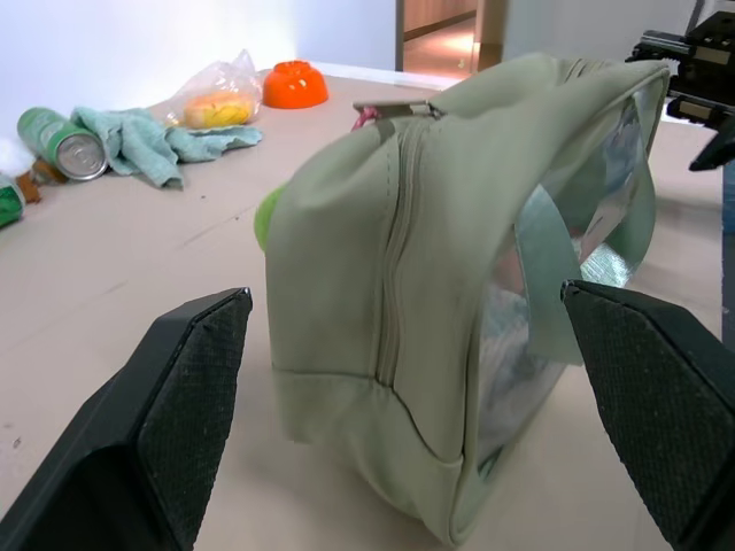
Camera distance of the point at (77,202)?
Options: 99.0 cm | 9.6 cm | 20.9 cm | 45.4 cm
45.4 cm
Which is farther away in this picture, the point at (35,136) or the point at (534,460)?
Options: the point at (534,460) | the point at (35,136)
the point at (35,136)
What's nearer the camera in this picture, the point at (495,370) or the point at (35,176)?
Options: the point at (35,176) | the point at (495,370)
the point at (495,370)
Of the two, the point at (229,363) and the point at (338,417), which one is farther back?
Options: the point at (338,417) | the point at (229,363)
the point at (338,417)
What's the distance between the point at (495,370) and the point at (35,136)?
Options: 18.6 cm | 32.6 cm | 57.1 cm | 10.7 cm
57.1 cm
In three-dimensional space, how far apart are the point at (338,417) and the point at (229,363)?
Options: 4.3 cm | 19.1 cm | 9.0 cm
9.0 cm
